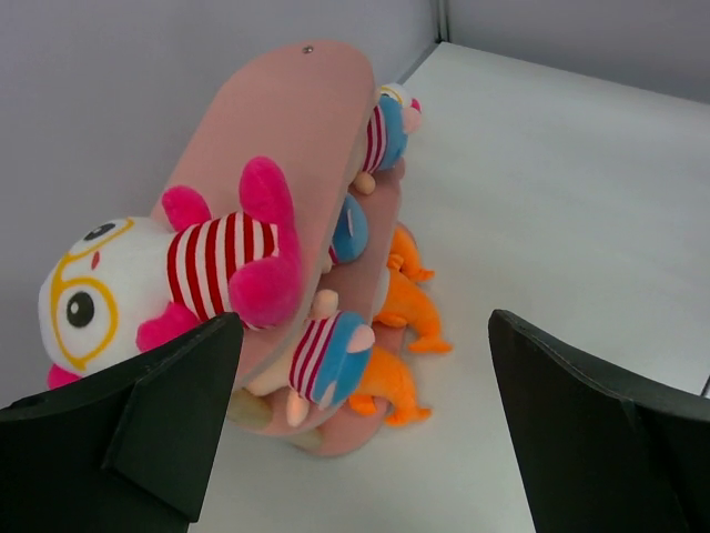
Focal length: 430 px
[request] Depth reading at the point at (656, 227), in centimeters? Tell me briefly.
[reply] 65.6 cm or so.
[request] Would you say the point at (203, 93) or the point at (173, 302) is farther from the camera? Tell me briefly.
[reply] I think the point at (203, 93).
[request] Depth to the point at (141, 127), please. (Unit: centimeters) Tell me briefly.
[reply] Roughly 57.8 cm.
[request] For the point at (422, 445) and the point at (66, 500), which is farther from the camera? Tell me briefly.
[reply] The point at (422, 445), by depth.
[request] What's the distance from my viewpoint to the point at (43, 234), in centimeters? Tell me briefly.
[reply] Roughly 54.1 cm from the viewpoint.
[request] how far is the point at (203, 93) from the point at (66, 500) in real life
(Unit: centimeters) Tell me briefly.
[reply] About 65.5 cm.
